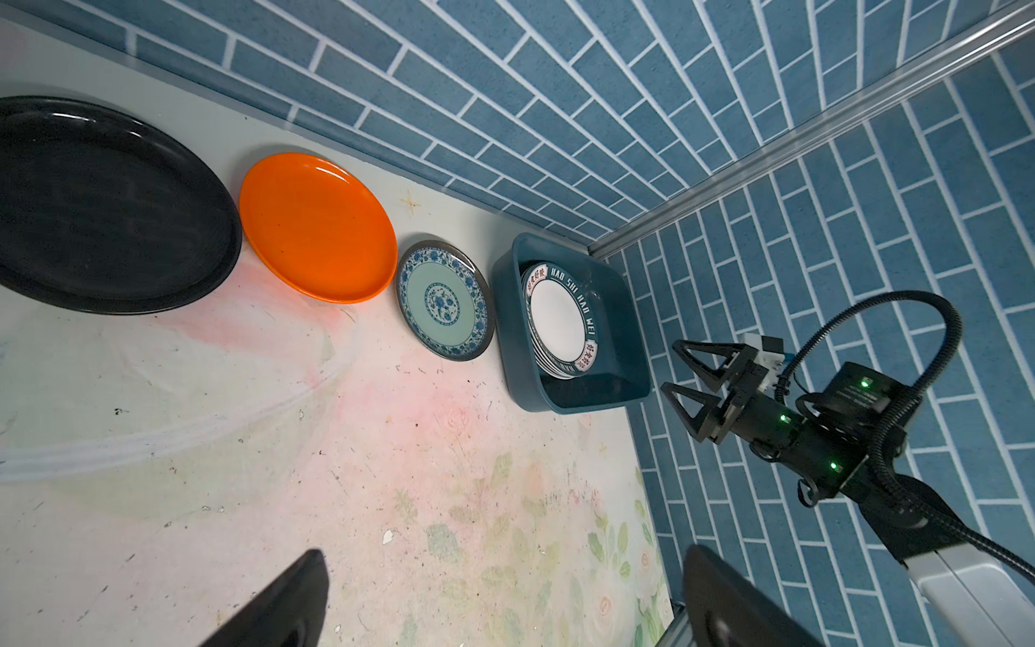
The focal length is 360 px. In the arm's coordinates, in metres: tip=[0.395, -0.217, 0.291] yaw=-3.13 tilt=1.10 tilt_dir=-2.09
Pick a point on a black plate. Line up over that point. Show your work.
Black plate: pixel (120, 223)
Where the gripper would land: (242, 539)
Offset right in the image ~ -0.125 m
Offset up in the image ~ 0.199 m
Image right, in the arm's axes = (cos(yaw), sin(yaw)) = (cos(-3.13), sin(-3.13)) = (-1.000, -0.012)
Image up, in the arm's axes = (-sin(yaw), cos(yaw)) = (0.012, -1.000)
Move = offset right * image right + offset up * image up = -0.125 * (-1.000, -0.012) + 0.199 * (0.012, -1.000) = (0.127, -0.198) m
Target = tip + move = (0.395, -0.217) + (0.127, -0.198) = (0.522, -0.415) m
Length of the move = sqrt(0.127**2 + (-0.198)**2) = 0.235 m
Already lined up (within 0.02 m)? 0.235 >= 0.02, so no
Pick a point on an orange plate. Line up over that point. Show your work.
Orange plate: pixel (314, 219)
Where the gripper would land: (242, 539)
Offset right in the image ~ -0.006 m (measured in the arm's xy plane; from this camera angle, the point appears right of the landing spot)
Offset up in the image ~ 0.275 m
Image right, in the arm's axes = (cos(yaw), sin(yaw)) = (cos(-3.13), sin(-3.13)) = (-1.000, -0.012)
Image up, in the arm's axes = (-sin(yaw), cos(yaw)) = (0.012, -1.000)
Move = offset right * image right + offset up * image up = -0.006 * (-1.000, -0.012) + 0.275 * (0.012, -1.000) = (0.009, -0.275) m
Target = tip + move = (0.395, -0.217) + (0.009, -0.275) = (0.404, -0.492) m
Length of the move = sqrt(0.009**2 + (-0.275)**2) = 0.275 m
Already lined up (within 0.02 m)? 0.275 >= 0.02, so no
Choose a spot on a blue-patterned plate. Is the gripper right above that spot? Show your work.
Blue-patterned plate: pixel (440, 284)
Where the gripper would land: (242, 539)
Offset right in the image ~ 0.150 m
Offset up in the image ~ 0.272 m
Image right, in the arm's axes = (cos(yaw), sin(yaw)) = (cos(-3.13), sin(-3.13)) = (-1.000, -0.012)
Image up, in the arm's axes = (-sin(yaw), cos(yaw)) = (0.012, -1.000)
Move = offset right * image right + offset up * image up = 0.150 * (-1.000, -0.012) + 0.272 * (0.012, -1.000) = (-0.147, -0.274) m
Target = tip + move = (0.395, -0.217) + (-0.147, -0.274) = (0.248, -0.491) m
Length of the move = sqrt((-0.147)**2 + (-0.274)**2) = 0.311 m
Lined up (within 0.02 m)? 0.311 >= 0.02, so no
